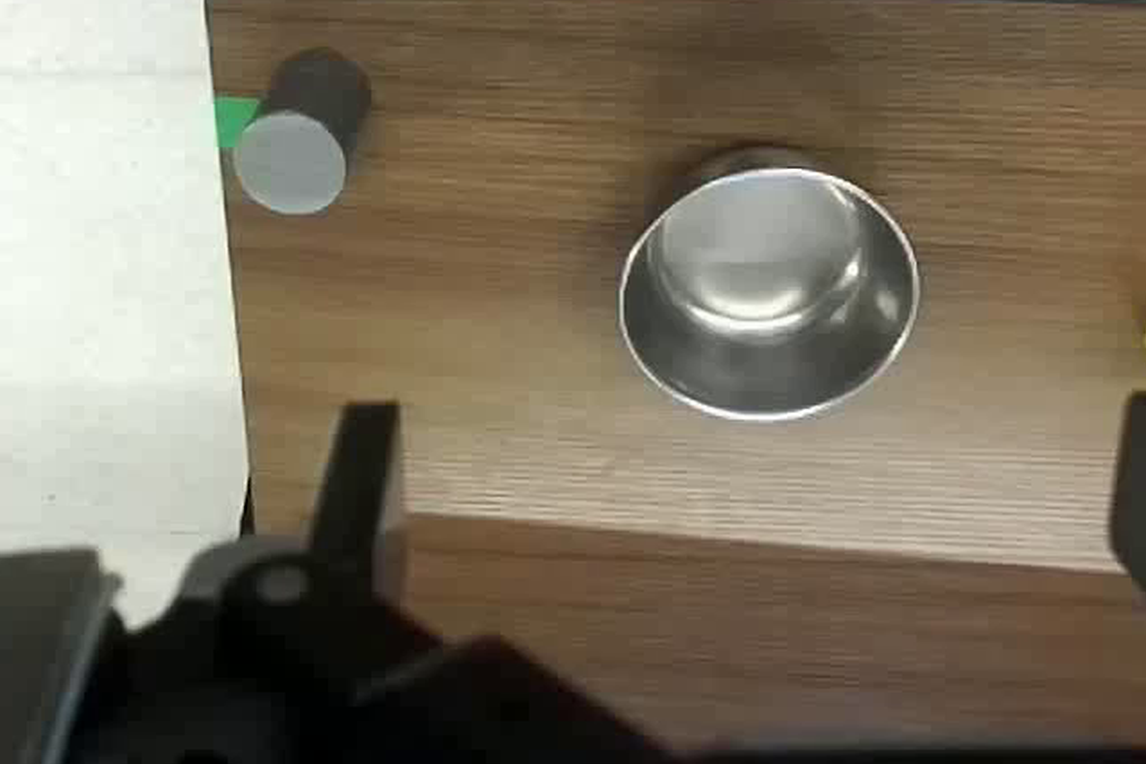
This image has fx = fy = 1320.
- Someone sees this photo directly on a screen. Which half, left or right, should they look at to find the silver bowl seen at (x=772, y=271)?
- Right
- To slip past the grey cylinder seen at (x=293, y=149) without contact, should the gripper travel along the left or right part of the frame?
- Right
